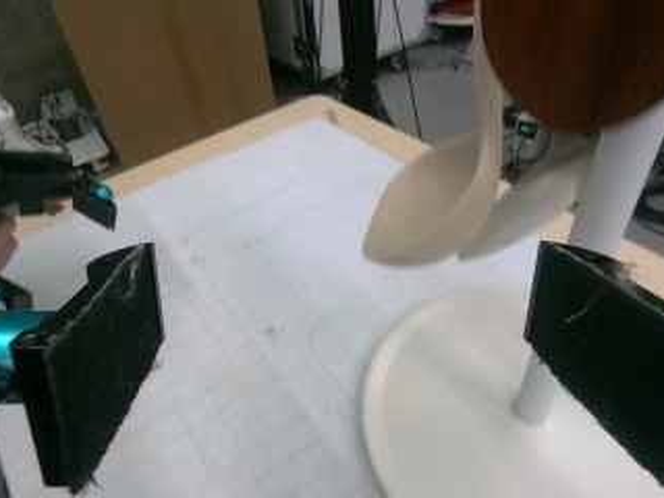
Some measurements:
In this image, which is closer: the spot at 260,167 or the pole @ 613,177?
The pole @ 613,177.
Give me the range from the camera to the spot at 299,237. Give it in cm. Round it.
Roughly 45 centimeters.
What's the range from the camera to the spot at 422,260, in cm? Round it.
Roughly 21 centimeters.
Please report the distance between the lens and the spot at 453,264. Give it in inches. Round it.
Roughly 16 inches.
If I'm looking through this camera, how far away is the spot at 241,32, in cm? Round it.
Roughly 181 centimeters.
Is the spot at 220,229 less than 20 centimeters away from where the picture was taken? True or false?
False.
